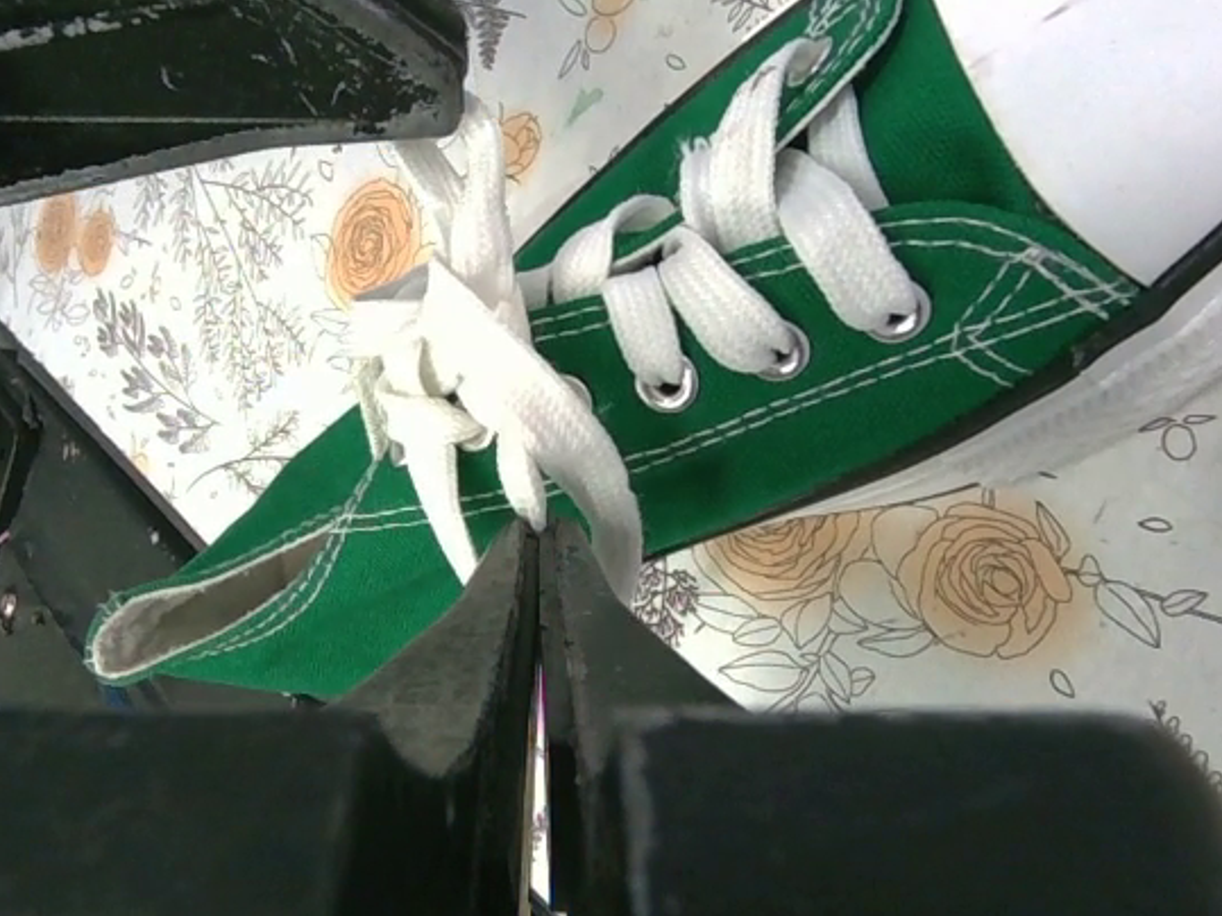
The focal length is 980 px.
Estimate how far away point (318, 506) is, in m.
0.21
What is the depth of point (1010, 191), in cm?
13.1
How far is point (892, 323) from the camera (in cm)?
13.9
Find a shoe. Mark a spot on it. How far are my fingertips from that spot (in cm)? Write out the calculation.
Where the fingertips would meet: at (541, 540), depth ≈ 14.9 cm
Shoe: at (1041, 164), depth ≈ 12.9 cm
Ahead = object depth − fingertip depth = 12.9 − 14.9 = -2.0 cm
Right of the fingertips ≈ 6.6 cm
Down from the fingertips ≈ -5.2 cm
Total distance = √(ahead² + right² + down²) = √((-2.0)² + 6.6² + (-5.2)²) = 8.6 cm
